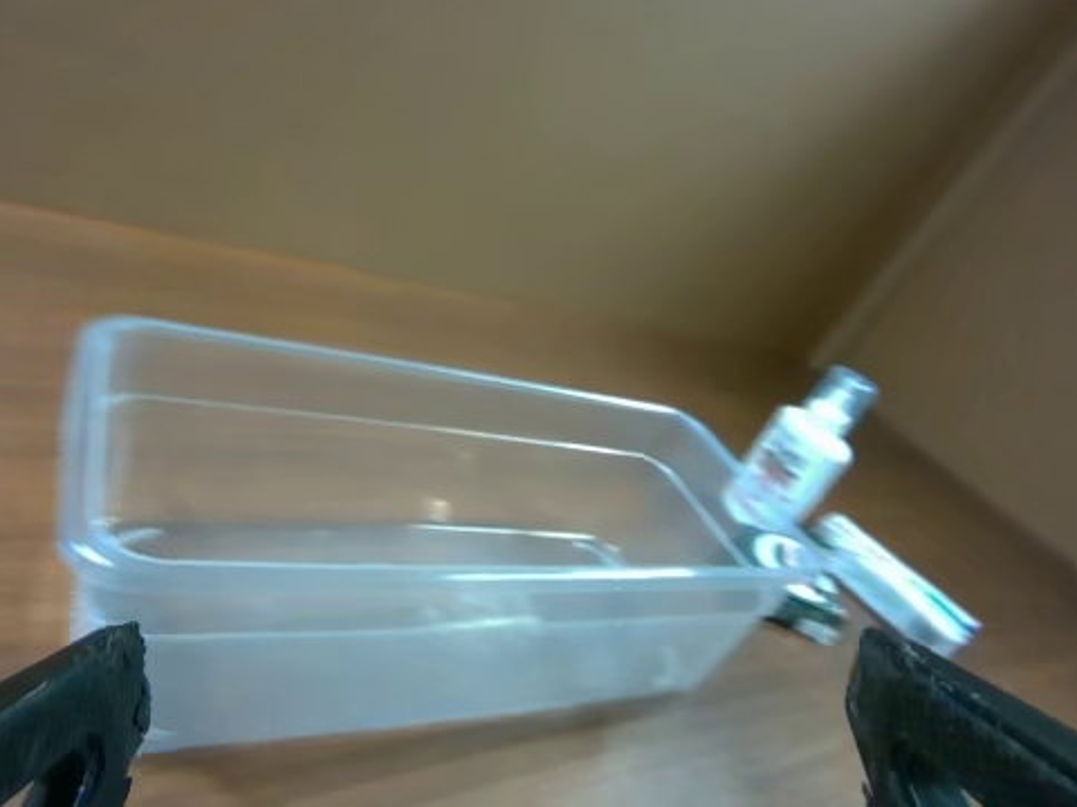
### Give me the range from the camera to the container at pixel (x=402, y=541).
About 383 millimetres from the camera.

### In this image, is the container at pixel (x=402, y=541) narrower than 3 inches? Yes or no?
no

